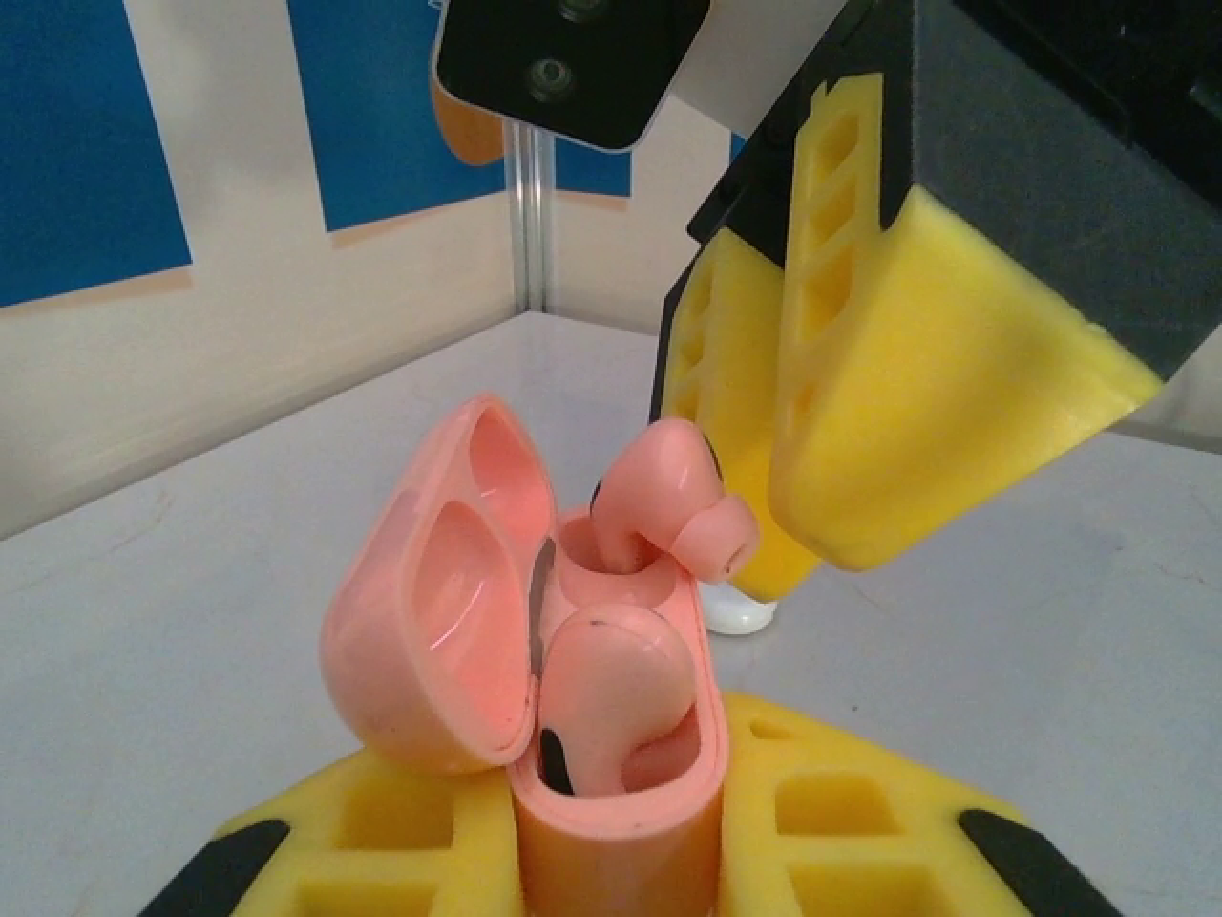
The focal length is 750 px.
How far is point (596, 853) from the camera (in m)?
0.06
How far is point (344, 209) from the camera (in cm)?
66.1
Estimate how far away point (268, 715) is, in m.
0.34
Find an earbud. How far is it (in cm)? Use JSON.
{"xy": [617, 686], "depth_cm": 6.9}
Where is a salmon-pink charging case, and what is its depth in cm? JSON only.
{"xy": [646, 864], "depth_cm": 6.4}
